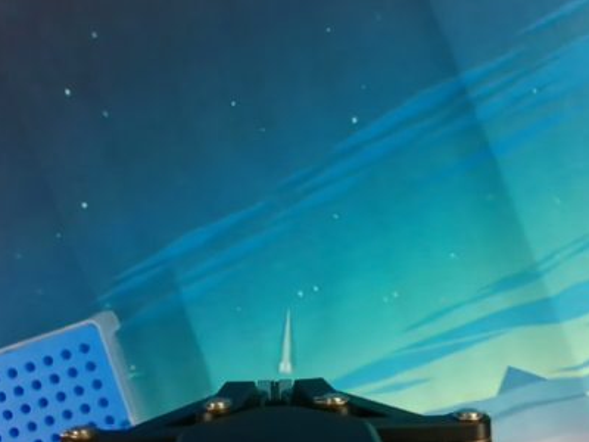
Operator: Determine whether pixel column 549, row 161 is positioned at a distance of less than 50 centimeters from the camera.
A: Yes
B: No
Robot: A
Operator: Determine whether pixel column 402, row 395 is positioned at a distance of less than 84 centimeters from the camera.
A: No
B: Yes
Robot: B
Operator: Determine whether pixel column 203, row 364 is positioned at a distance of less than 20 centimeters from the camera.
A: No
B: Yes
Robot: A
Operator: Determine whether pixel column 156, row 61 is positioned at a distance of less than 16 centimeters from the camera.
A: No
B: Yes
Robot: A
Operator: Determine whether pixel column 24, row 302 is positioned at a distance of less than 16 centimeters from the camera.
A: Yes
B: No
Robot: B
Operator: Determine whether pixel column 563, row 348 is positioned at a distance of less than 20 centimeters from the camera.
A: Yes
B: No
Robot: B
